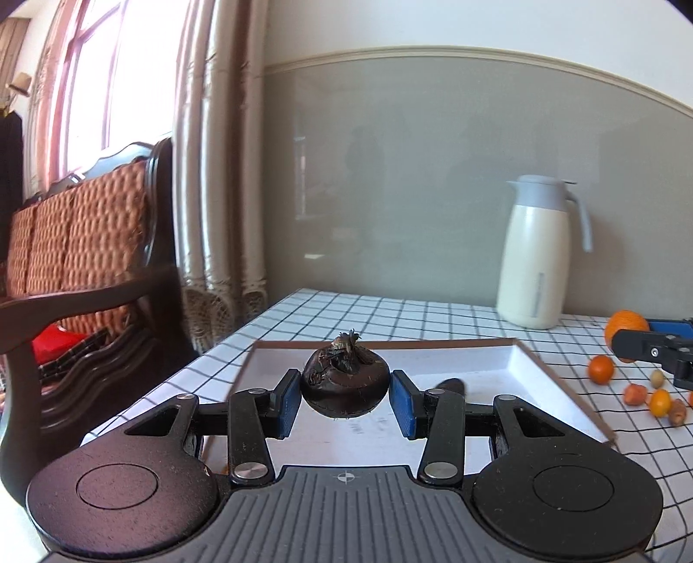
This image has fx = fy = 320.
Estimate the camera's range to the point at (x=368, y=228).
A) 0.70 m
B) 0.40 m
A
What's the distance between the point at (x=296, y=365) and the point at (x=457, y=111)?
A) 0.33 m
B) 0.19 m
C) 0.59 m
C
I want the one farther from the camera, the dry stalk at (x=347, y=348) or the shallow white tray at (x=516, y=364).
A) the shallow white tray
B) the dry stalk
A
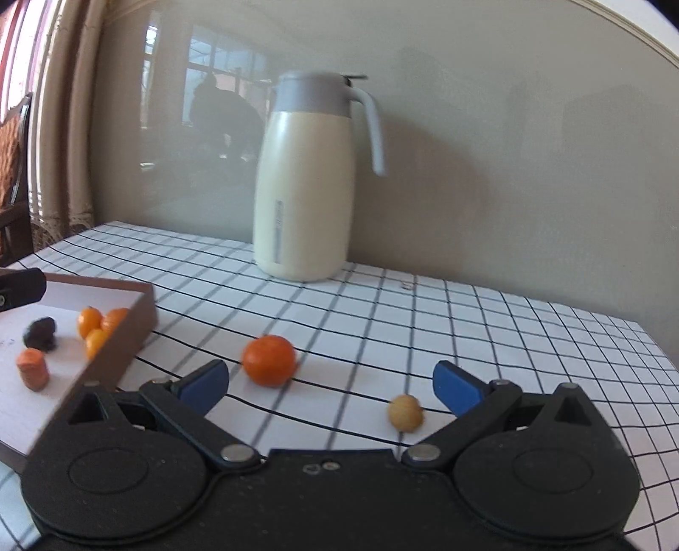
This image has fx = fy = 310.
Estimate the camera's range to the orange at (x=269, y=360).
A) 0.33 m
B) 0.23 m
B
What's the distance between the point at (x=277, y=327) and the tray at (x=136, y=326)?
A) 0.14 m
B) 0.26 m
A
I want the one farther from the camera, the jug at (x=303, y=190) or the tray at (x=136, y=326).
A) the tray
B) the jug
B
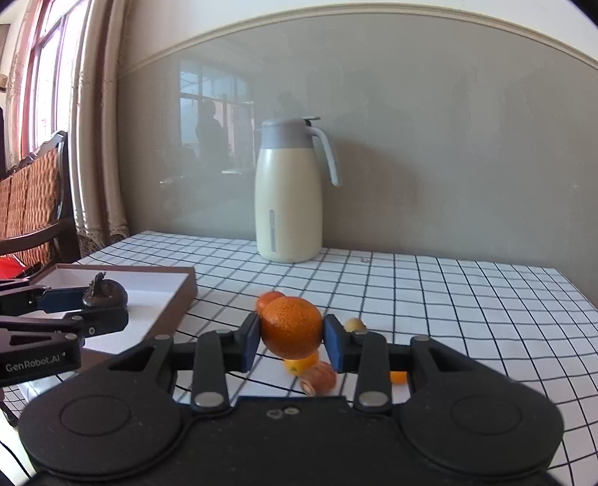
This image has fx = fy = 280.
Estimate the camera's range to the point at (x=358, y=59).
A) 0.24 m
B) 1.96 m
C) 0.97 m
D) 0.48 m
D
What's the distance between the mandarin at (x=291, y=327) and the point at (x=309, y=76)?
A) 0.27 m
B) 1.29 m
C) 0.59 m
C
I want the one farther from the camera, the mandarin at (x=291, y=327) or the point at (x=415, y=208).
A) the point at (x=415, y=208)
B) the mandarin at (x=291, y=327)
A
